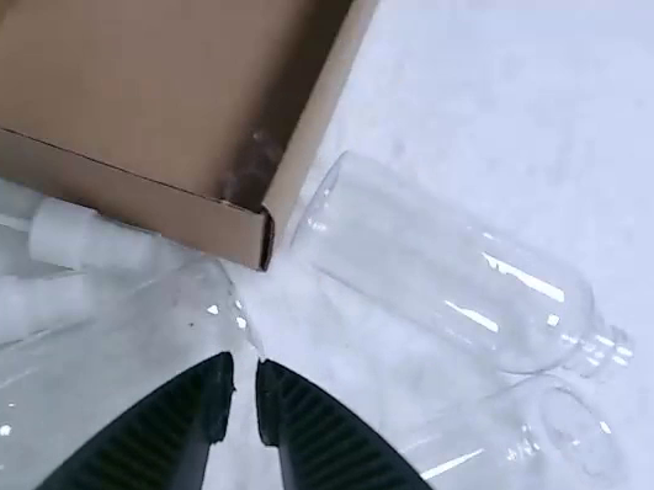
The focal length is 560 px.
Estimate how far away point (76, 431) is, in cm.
20.0
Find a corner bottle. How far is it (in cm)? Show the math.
Location: (445, 277)
Endpoints: (312, 199), (602, 351)
Size in pixels = sqrt((602 - 312)^2 + (351 - 199)^2) = 327 px
Physical size: about 12.2 cm
Depth = focal length * physical size / size in pixels = 560 * 12.2 / 327 = 20.9 cm
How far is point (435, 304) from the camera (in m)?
0.211
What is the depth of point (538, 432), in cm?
20.0
